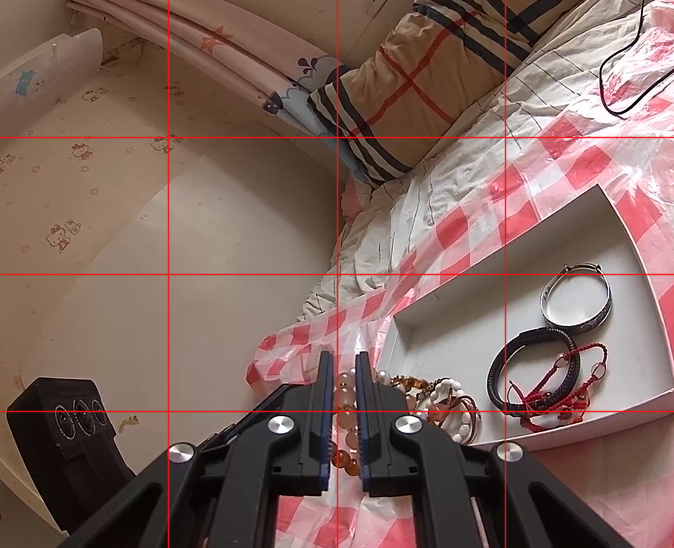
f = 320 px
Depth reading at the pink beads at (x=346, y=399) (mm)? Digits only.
110
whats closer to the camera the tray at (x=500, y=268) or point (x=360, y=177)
tray at (x=500, y=268)
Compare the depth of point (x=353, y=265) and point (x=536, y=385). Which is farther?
point (x=353, y=265)
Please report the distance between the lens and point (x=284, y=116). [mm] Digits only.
980
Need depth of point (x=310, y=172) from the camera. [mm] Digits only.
1301
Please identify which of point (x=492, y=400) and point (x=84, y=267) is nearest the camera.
point (x=492, y=400)
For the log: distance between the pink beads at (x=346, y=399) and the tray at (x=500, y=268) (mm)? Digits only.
243
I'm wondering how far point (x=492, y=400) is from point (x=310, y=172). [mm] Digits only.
1229
